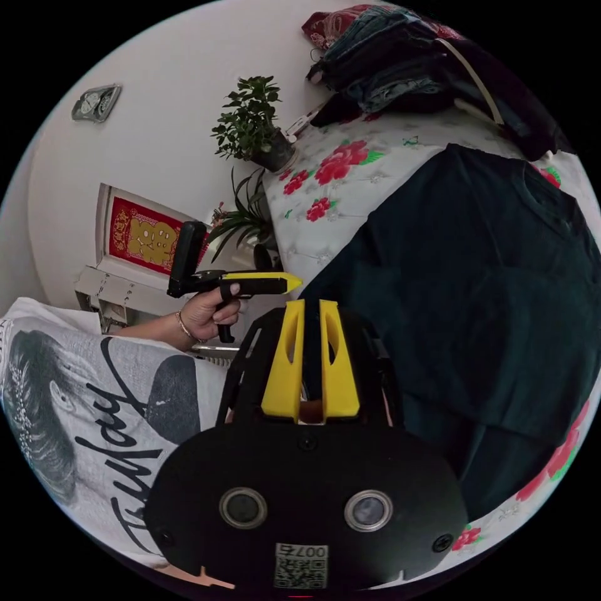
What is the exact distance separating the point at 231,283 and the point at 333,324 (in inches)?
7.00

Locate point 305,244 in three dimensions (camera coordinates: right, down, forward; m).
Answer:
(0.010, -0.134, 0.368)

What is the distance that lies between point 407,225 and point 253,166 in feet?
3.164

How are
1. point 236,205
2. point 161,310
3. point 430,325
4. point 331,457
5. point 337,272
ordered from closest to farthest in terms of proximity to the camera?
point 331,457
point 430,325
point 337,272
point 236,205
point 161,310

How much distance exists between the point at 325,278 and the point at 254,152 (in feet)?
1.907

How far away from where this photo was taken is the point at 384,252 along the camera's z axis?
0.741ft

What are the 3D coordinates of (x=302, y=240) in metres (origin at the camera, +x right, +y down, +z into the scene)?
(0.002, -0.148, 0.381)

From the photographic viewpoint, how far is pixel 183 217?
1056 millimetres

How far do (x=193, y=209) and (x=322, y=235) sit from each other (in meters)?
1.102

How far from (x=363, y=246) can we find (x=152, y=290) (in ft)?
5.771

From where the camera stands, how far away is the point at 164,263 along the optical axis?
1.233 meters

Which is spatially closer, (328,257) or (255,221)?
(328,257)

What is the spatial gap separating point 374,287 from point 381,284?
1.1cm

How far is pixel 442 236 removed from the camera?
0.171 metres

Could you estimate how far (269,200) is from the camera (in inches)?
23.16

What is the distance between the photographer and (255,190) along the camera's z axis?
883 millimetres

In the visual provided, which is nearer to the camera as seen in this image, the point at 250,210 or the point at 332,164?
the point at 332,164

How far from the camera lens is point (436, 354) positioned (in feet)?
0.505

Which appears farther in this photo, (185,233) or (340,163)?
(340,163)

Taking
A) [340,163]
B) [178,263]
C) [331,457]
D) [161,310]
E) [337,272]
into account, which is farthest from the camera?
[161,310]

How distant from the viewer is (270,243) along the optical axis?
1.072m

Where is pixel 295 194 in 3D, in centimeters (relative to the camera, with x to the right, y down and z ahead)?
(-1.6, -34.0, 47.1)

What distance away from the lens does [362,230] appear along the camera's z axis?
0.263 metres
